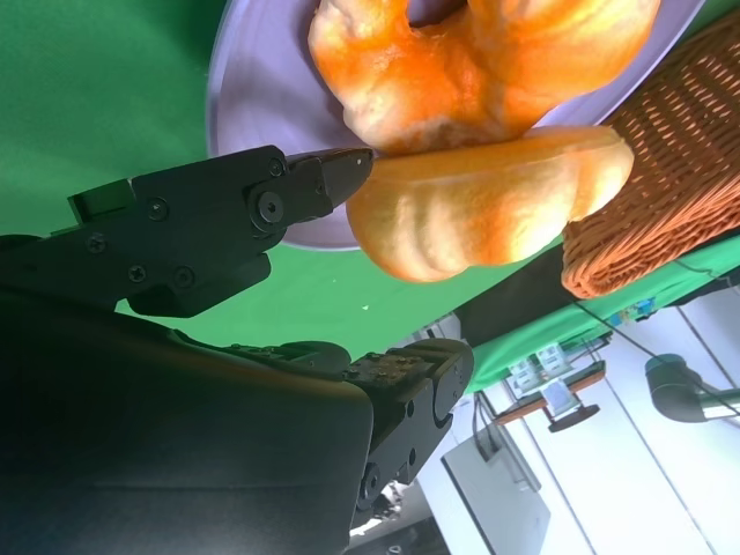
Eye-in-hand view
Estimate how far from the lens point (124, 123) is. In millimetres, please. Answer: Close to 138 millimetres.
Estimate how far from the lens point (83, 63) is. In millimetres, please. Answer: Close to 119 millimetres.
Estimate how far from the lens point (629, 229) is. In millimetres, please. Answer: Close to 221 millimetres.
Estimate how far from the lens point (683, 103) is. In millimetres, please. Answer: Close to 230 millimetres.
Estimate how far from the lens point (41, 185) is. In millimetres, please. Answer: Close to 144 millimetres.
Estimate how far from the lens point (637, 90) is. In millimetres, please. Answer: Close to 248 millimetres.
